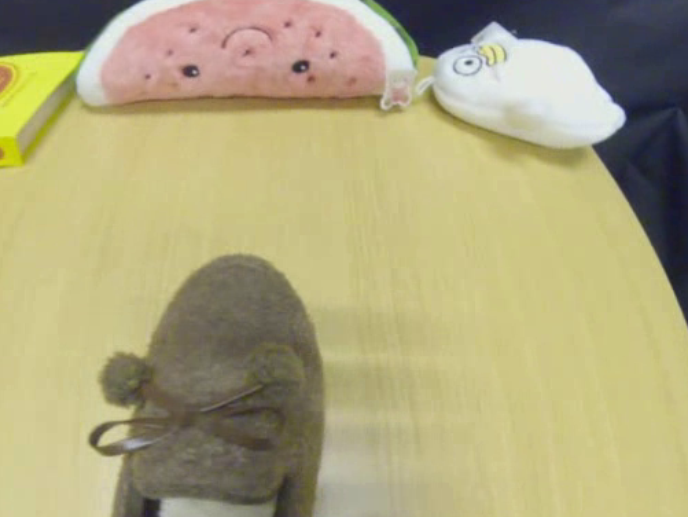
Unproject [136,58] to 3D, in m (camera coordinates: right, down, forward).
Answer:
(-0.175, -0.212, 0.316)

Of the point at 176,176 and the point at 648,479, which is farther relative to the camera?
the point at 176,176

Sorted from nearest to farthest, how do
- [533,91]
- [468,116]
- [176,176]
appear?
[176,176], [533,91], [468,116]

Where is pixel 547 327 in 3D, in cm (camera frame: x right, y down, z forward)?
(14.3, 5.0, 28.5)

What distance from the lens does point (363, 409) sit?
22.0cm

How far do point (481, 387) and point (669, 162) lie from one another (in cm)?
85.6

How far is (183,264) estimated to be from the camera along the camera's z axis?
0.263 m

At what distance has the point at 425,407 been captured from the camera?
22.6cm

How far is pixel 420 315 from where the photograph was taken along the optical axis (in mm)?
269

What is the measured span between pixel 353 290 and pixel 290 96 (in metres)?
0.244

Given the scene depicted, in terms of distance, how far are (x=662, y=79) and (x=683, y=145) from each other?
0.170 m

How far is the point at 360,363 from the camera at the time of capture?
0.238 metres

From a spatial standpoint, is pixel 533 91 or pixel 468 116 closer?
pixel 533 91

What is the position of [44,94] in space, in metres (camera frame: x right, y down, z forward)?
(-0.278, -0.202, 0.319)

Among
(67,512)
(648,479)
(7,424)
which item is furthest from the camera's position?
(648,479)

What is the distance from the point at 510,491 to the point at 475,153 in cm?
34.8

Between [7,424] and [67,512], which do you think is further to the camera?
[7,424]

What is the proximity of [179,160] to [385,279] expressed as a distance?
0.197m

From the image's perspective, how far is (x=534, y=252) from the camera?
1.101ft

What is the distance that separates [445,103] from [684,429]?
1.337 ft

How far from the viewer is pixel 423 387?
23.5 centimetres

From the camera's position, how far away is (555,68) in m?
0.346

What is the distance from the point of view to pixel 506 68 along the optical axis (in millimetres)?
355
